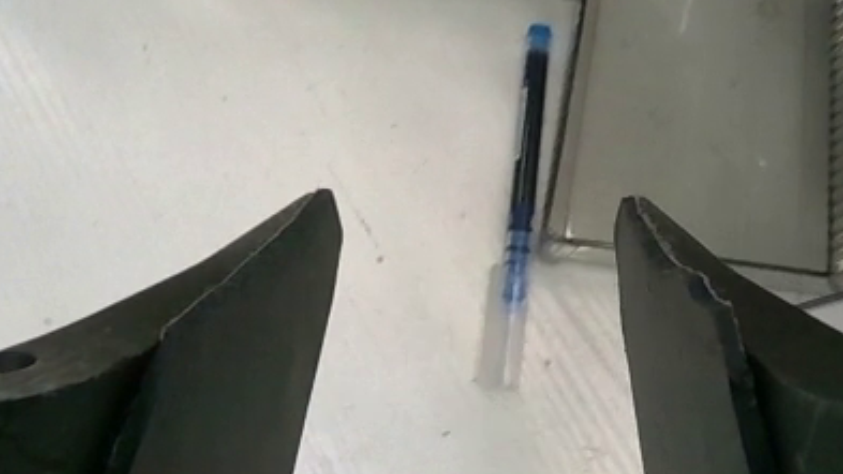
If air were blown at the pulled-out drawer located at column 726, row 26 from the photo's middle outward, which way would the pulled-out drawer located at column 726, row 26 be pushed, left or right?
right
Moving the pulled-out drawer located at column 726, row 26 away from the photo's centre by pulling: which side is the puller on, right or left?
right
